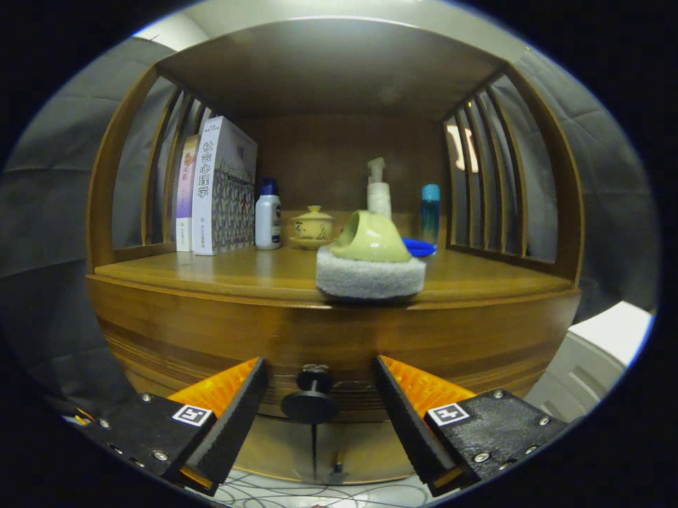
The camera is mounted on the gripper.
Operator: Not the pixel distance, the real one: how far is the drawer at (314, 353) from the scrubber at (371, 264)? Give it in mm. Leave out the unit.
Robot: 79
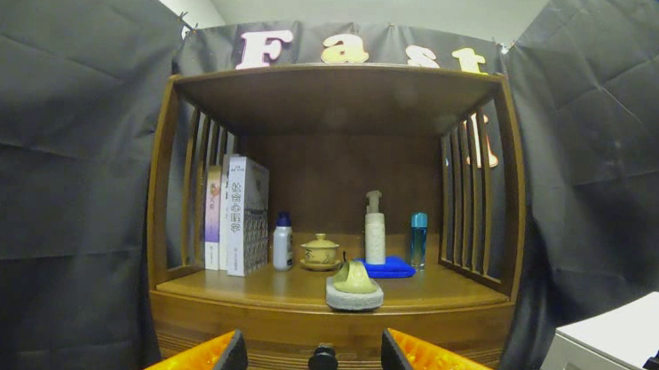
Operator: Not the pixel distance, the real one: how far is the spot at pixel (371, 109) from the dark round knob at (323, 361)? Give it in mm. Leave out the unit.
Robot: 506
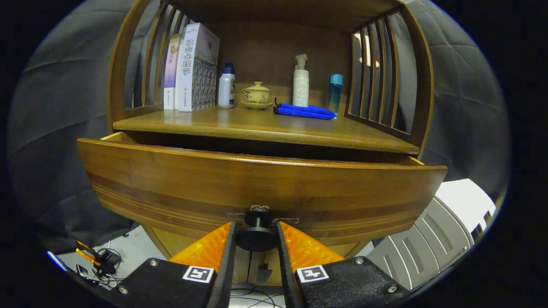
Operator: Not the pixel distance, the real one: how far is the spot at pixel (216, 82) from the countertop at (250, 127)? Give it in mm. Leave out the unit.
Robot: 321
